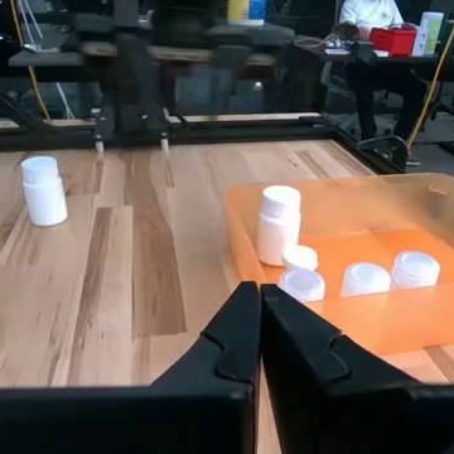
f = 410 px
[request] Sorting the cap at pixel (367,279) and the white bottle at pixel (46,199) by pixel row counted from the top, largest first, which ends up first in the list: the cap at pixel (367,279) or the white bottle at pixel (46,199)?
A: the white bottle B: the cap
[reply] B
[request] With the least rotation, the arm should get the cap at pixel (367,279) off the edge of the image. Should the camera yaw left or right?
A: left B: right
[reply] A
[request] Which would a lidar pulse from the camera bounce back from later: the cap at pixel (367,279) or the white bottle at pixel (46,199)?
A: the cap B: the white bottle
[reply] B
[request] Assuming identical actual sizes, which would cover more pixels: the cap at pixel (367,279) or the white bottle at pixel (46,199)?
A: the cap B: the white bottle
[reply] A
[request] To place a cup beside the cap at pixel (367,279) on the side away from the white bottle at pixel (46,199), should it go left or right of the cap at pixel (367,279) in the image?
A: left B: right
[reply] B
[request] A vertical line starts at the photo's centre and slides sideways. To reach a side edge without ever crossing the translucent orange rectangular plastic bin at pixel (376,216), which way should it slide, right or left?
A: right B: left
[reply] B
